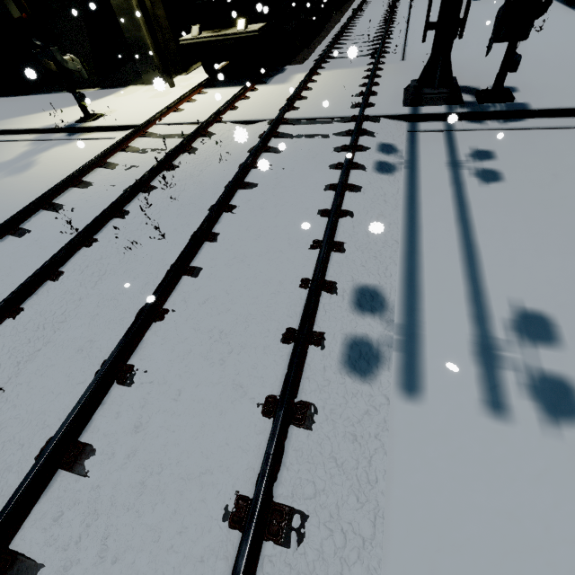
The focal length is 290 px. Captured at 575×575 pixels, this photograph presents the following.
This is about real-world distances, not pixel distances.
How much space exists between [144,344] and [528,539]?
4.06 meters

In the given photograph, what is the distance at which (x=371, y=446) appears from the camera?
2.66 metres

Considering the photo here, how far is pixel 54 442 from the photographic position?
2.75 meters

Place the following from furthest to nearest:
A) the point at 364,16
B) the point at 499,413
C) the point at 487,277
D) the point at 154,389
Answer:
the point at 364,16
the point at 487,277
the point at 154,389
the point at 499,413

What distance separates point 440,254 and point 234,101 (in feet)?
26.9

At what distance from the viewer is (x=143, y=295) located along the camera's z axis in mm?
4145

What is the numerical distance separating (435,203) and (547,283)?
2.05 meters

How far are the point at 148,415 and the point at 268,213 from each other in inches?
139

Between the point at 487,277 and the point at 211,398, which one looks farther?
the point at 487,277

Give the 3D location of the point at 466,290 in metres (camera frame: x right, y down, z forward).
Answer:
(2.30, 0.04, 3.69)

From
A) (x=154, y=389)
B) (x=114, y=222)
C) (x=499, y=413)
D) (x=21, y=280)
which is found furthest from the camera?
(x=114, y=222)

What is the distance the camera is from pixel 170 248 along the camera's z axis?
474 centimetres

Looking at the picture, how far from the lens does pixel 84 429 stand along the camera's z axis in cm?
301

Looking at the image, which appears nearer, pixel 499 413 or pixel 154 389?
pixel 499 413

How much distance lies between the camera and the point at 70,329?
13.2ft

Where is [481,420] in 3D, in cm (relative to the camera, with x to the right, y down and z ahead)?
(183, 125, 272)

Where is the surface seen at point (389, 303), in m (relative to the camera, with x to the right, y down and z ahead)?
(1.30, 0.20, 3.66)

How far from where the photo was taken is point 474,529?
2.24 metres

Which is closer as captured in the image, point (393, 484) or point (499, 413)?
point (393, 484)

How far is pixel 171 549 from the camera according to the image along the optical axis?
7.47 feet

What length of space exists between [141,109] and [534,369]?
12608mm

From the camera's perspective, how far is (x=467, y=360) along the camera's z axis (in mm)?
3107

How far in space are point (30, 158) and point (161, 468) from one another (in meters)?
11.0
